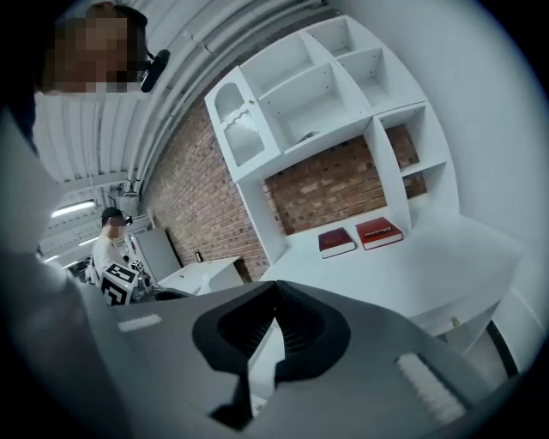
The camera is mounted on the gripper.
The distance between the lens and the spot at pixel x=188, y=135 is 114.1 cm.
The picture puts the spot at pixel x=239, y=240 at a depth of 118.2 cm.
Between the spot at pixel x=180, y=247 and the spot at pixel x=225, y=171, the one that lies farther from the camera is the spot at pixel x=180, y=247.
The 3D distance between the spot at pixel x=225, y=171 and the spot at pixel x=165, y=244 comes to 176.6 cm.
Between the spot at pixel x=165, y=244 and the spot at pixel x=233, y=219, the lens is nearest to the spot at pixel x=233, y=219.
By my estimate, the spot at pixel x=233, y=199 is 109.1 cm from the camera.
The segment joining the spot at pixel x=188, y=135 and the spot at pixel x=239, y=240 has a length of 131.7 cm.
